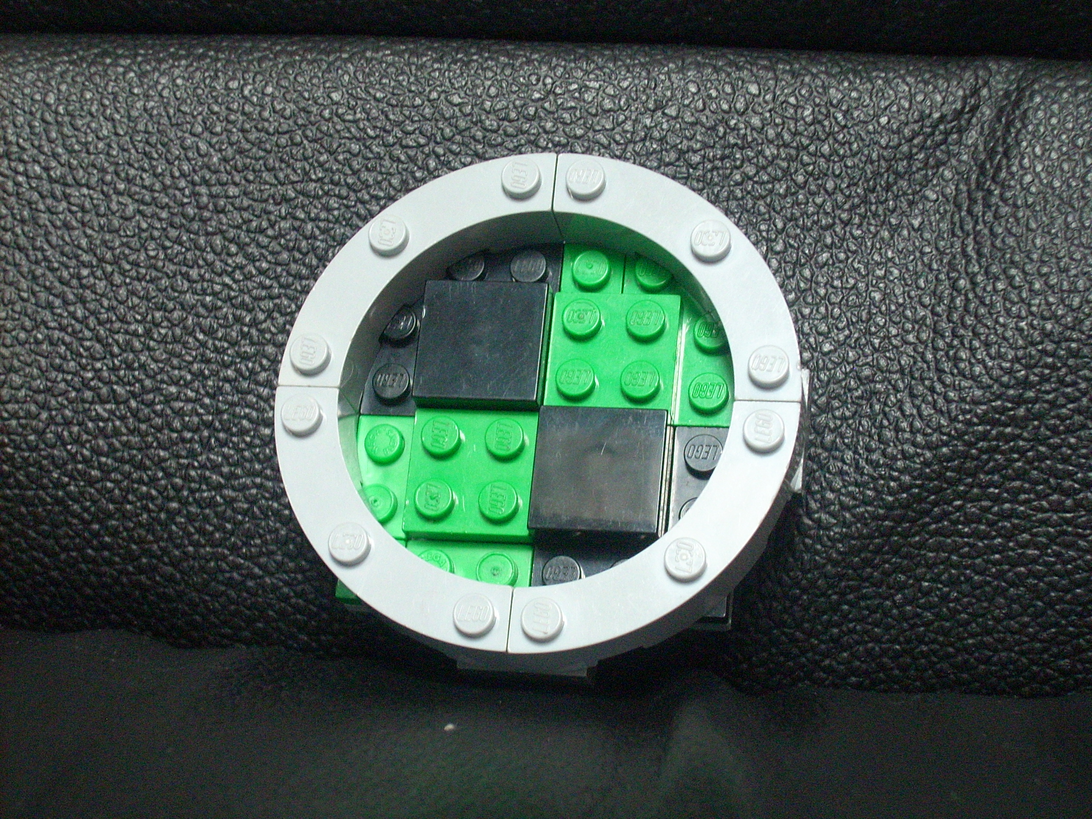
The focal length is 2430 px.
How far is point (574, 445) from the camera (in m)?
0.289
